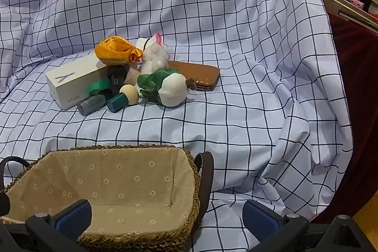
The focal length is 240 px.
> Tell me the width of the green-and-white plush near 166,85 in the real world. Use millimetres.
roughly 79 millimetres
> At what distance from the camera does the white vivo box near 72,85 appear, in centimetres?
roughly 40.4 centimetres
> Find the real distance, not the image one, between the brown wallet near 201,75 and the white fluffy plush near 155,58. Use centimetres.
roughly 9.5 centimetres
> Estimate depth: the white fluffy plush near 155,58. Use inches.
roughly 16.7 inches
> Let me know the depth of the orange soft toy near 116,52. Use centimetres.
roughly 39.4 centimetres
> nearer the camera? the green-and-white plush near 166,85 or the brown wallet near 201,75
the green-and-white plush
